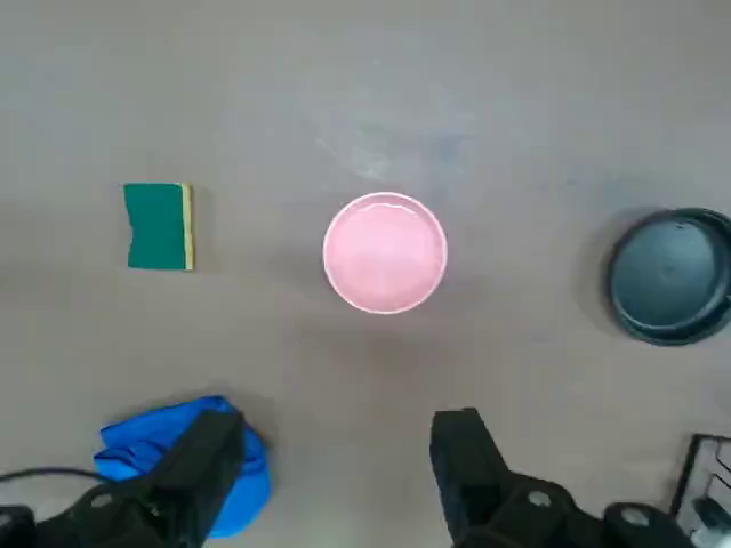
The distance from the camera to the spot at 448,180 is 52 cm.
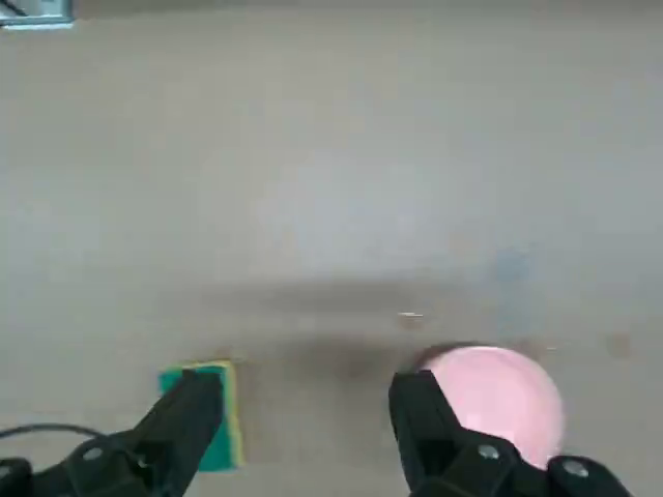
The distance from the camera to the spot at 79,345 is 42 cm.
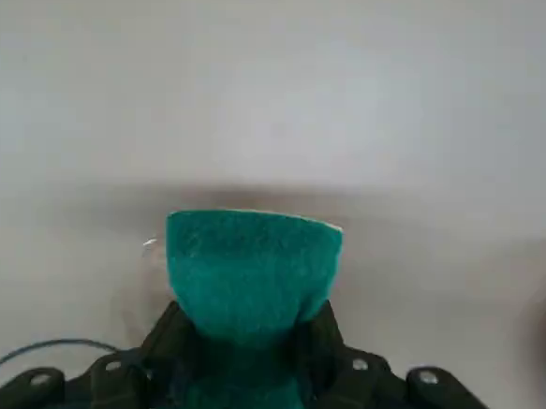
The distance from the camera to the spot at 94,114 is 20 cm.
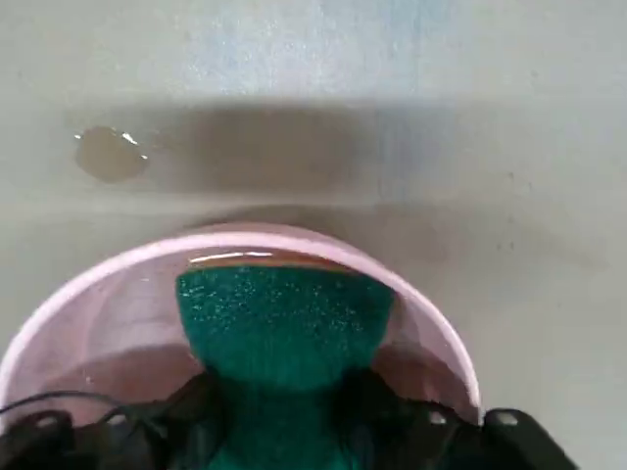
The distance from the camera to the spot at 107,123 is 13 cm.
